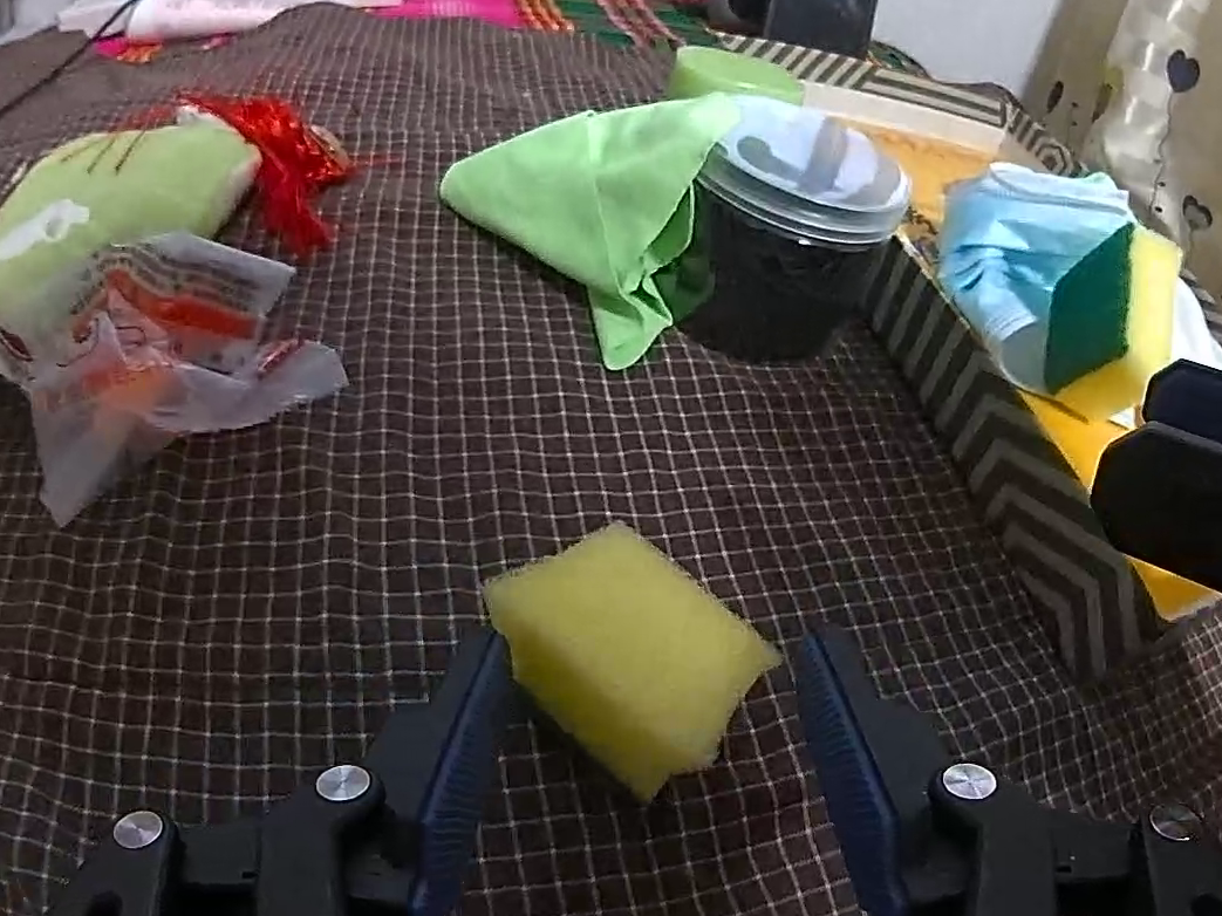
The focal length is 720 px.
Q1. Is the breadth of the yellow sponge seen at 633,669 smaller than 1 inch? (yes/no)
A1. no

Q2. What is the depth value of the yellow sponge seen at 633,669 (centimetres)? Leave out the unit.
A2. 11.4

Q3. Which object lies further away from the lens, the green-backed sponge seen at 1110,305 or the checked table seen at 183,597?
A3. green-backed sponge

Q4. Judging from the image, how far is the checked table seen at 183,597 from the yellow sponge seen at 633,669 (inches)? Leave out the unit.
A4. 3.9

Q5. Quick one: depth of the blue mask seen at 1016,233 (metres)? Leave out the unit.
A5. 0.241

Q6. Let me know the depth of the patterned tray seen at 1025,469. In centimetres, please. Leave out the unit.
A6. 17.6

